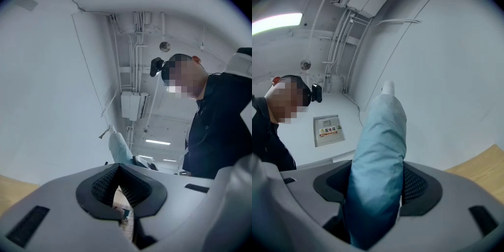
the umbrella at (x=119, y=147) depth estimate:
0.2 metres
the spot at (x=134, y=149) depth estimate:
6.4 metres
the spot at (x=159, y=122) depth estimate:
3.5 metres
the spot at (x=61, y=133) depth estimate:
0.6 metres
